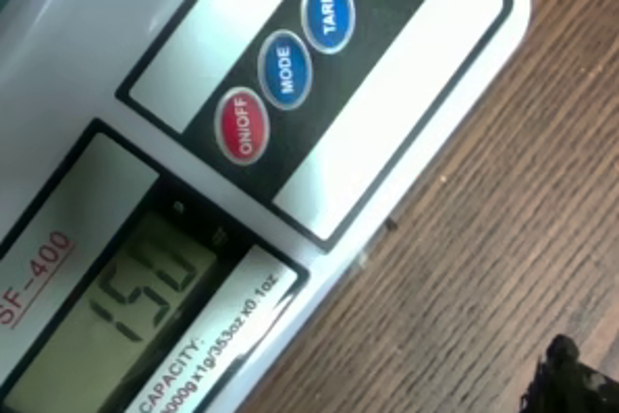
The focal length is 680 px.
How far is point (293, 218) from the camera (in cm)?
14.2
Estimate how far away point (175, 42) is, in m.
0.133
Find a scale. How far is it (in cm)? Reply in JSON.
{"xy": [79, 252], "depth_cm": 13.6}
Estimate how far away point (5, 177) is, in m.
0.132
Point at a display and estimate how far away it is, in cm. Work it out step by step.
Location: (117, 322)
Edges: (73, 303), (145, 356)
Span in the image = sqrt((145 - 73)^2 + (356 - 303)^2) = 89 px
True span ≈ 1.9 cm
Distance from the camera = focal length * true span / span in the image = 680 * 1.9 / 89 = 14.5 cm
